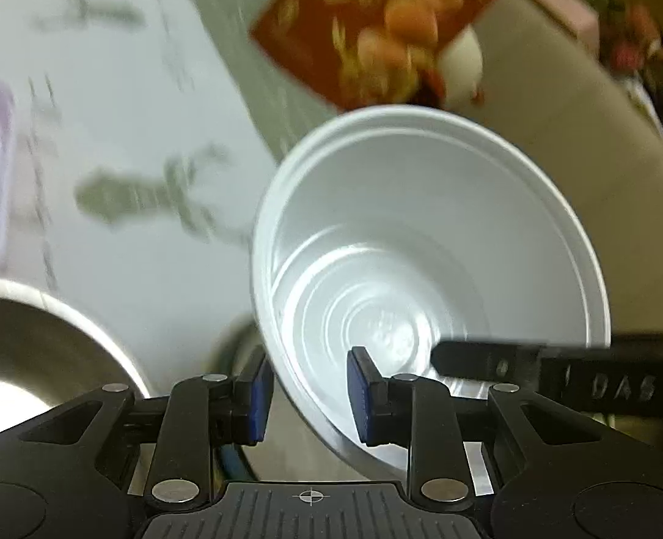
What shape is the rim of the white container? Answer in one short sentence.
The rim of the white container is round.
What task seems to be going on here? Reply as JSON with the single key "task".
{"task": "gripping or handling a white disposable cup or bowl by its rim"}
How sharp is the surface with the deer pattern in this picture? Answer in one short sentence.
The patterned surface looks blurry and out of focus.
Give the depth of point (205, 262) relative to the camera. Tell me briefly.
Its depth is about 33.5 centimeters.
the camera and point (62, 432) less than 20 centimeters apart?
Yes
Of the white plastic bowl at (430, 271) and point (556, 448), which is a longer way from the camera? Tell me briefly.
The white plastic bowl at (430, 271), it's more distant.
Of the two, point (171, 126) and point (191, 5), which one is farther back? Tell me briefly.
I think point (191, 5).
